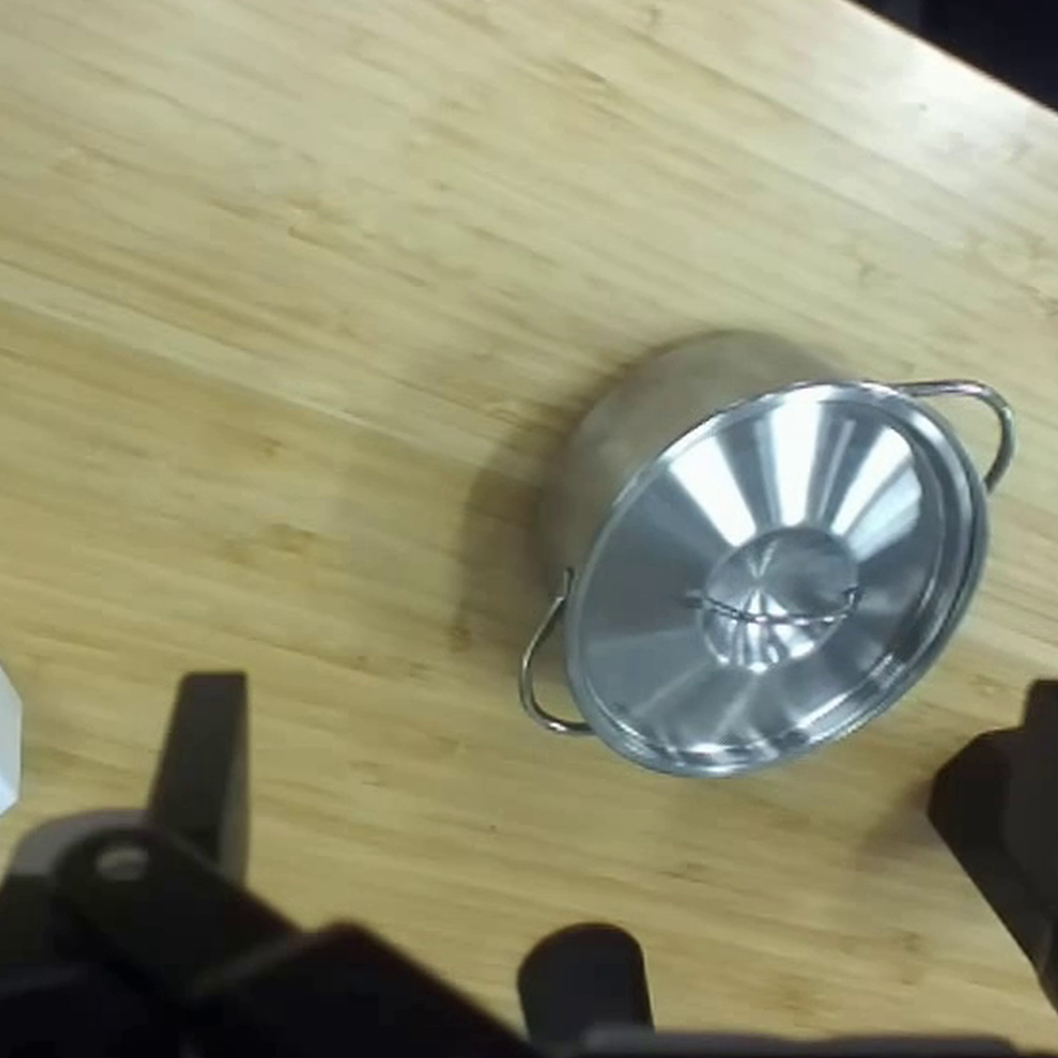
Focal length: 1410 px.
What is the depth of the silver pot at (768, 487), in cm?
39.9
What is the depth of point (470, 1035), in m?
0.088
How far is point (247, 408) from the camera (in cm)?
39.0
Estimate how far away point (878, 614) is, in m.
0.393
